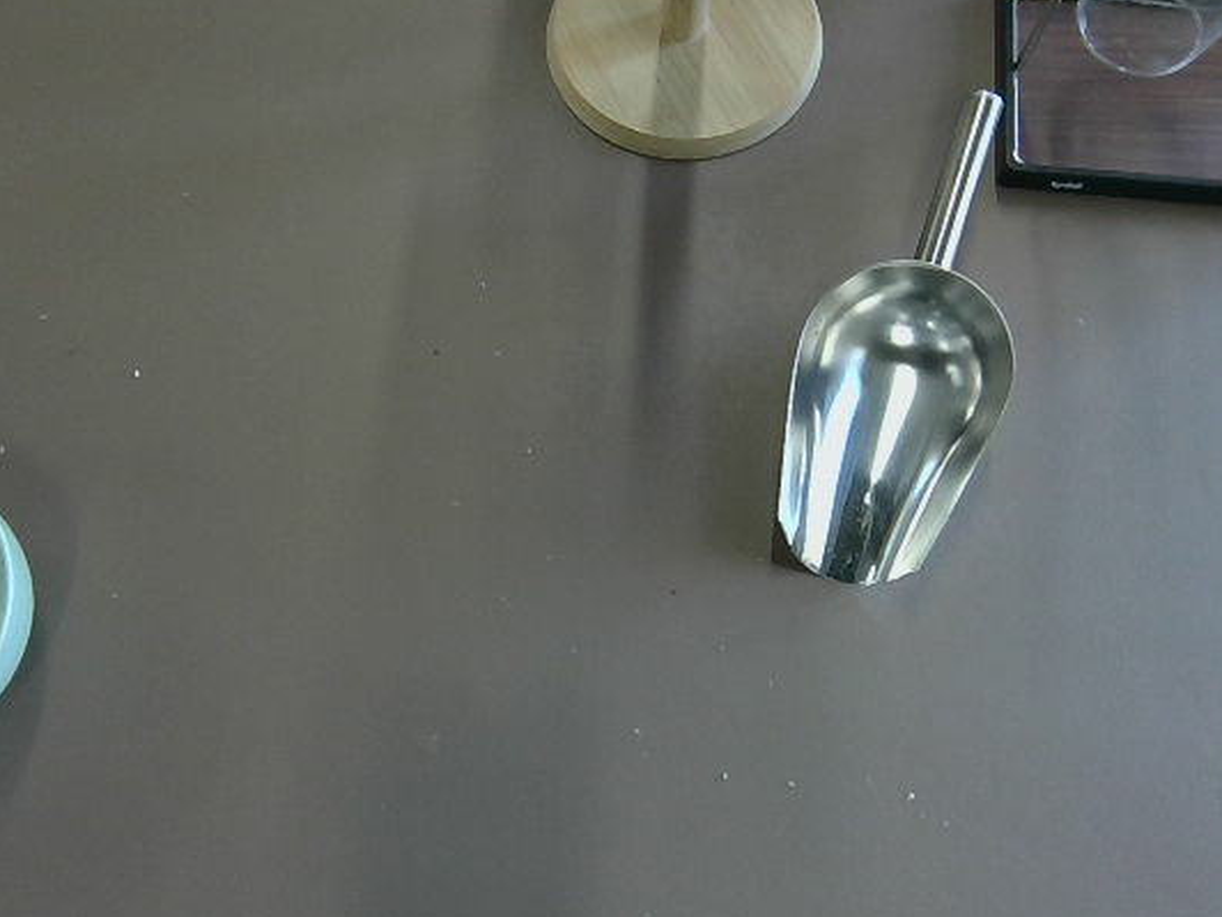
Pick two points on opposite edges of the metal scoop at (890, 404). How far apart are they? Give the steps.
Real size ≈ 24.8 cm
Opposite edges: (833, 578), (995, 92)
Apparent size = √((995 - 833)² + (578 - 92)²) = 512 px
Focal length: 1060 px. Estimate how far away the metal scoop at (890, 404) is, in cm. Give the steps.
Distance = focal length · real size / apparent size = 1060 · 24.8 / 512 = 51.3 cm
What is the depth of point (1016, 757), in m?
0.468
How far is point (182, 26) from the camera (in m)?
0.600
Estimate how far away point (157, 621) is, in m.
0.496
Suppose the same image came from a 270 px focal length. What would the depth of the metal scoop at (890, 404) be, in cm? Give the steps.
Distance = focal length · real size / apparent size = 270 · 24.8 / 512 = 13.1 cm
